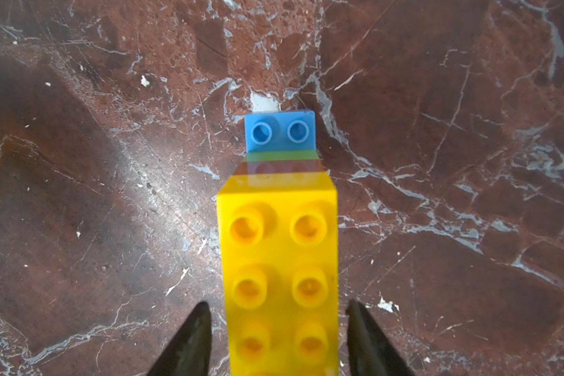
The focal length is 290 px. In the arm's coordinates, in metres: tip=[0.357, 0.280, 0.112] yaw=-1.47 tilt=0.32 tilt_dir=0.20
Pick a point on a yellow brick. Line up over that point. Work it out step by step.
Yellow brick: at (276, 210)
Going straight down, the gripper lands at: (279, 314)
Error right in the picture ≈ 0.000 m
Error up in the picture ≈ 0.038 m
Picture right, in the arm's axes = (cos(yaw), sin(yaw)) = (cos(-1.47), sin(-1.47)) = (0.101, -0.995)
Picture up, in the arm's axes = (-sin(yaw), cos(yaw)) = (0.995, 0.101)
Move = error right · picture right + error up · picture up = 0.000 · (0.101, -0.995) + 0.038 · (0.995, 0.101) = (0.038, 0.004) m
Target = tip + move = (0.357, 0.280) + (0.038, 0.004) = (0.395, 0.284) m
Distance to move = √(0.038² + 0.004²) = 0.038 m
Lined up to begin with (within 0.02 m)? 0.038 ≥ 0.02, so no
